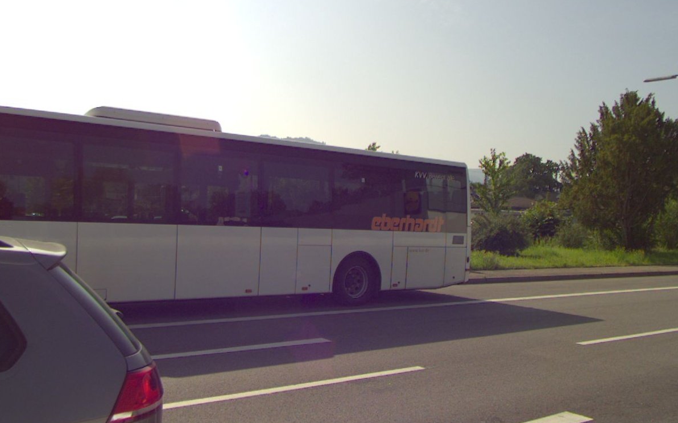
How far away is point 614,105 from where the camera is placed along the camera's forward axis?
2900 centimetres

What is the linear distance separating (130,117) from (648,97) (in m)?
27.7

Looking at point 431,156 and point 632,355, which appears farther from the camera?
point 431,156

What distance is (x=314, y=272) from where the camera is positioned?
1033cm

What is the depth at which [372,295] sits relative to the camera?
11879 millimetres

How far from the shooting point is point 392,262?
11.5m

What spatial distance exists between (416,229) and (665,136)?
68.1 ft

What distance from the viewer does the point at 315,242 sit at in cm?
1031

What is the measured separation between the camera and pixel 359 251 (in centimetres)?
1158

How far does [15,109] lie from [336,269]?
240 inches

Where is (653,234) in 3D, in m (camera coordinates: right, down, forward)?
(15.87, 1.18, 30.65)

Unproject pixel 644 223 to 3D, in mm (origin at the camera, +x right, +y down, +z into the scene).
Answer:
(15131, 622, 30018)

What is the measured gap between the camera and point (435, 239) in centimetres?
1227

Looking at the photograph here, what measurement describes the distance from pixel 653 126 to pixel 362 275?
72.6 ft

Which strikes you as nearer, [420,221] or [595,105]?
[420,221]

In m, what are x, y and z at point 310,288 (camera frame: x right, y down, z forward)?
(-0.55, 1.38, 10.42)

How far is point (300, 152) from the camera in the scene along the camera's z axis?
10.2 m

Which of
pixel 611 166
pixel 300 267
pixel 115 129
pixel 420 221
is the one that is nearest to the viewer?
pixel 115 129

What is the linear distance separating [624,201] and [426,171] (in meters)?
22.0

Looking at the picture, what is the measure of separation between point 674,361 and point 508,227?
56.4 feet

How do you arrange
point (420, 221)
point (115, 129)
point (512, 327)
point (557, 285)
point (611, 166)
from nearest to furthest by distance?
point (115, 129), point (512, 327), point (420, 221), point (557, 285), point (611, 166)

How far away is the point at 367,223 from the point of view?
11.0m

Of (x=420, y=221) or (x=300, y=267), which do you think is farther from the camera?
(x=420, y=221)
